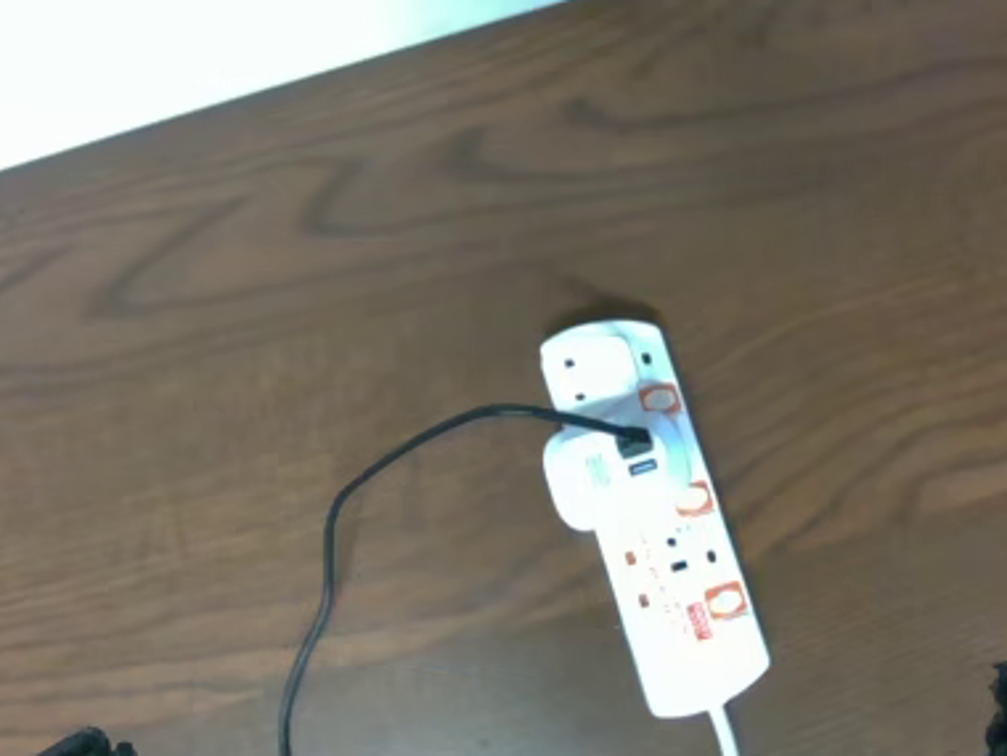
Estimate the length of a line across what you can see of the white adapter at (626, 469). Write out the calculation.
Physical size ≈ 20.7 cm
Edges: (577, 327), (708, 708)
Apparent size = √((708 − 577)² + (708 − 327)²) = 403 px
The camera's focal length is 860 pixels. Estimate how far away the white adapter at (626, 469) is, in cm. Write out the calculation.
Depth = focal length × physical size ÷ apparent size = 860 × 20.7 ÷ 403 = 44.2 cm
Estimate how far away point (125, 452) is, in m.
0.499
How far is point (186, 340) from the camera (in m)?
0.508
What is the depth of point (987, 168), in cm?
48.8
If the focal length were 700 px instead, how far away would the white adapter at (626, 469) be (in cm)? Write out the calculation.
Depth = focal length × physical size ÷ apparent size = 700 × 20.7 ÷ 403 = 36.0 cm
